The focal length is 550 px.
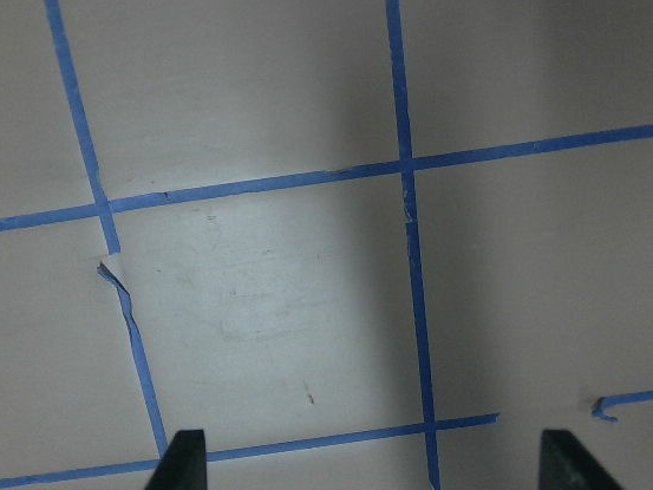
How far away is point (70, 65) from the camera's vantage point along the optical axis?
15.80 inches

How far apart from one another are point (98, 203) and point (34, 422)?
210 millimetres

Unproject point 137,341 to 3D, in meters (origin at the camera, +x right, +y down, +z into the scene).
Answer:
(-0.160, 0.082, 0.464)

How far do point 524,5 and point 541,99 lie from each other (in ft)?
0.23

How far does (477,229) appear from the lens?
0.45 metres

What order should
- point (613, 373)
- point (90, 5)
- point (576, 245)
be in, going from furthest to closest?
point (613, 373)
point (576, 245)
point (90, 5)

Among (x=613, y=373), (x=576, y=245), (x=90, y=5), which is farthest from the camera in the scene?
(x=613, y=373)

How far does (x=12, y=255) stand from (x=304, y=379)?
260 millimetres

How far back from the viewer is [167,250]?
44.3 centimetres

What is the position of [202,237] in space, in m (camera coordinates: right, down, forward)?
(-0.100, -0.006, 0.441)

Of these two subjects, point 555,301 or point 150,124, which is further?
point 555,301

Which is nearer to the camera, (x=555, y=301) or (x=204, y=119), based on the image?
(x=204, y=119)

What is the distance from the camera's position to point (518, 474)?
1.692 ft

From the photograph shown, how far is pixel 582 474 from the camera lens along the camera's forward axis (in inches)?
4.76

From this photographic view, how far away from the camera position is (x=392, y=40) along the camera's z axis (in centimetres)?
40.4

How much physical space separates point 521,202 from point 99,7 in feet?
1.15

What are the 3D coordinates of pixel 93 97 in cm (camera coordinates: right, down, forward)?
(-17.3, -11.0, 40.8)

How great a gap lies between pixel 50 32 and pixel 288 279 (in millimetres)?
254

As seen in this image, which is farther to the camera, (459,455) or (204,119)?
(459,455)

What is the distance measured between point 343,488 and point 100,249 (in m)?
0.31

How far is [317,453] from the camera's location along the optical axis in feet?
1.64

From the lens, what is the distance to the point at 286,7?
39.5 cm

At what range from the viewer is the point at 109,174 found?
424 millimetres
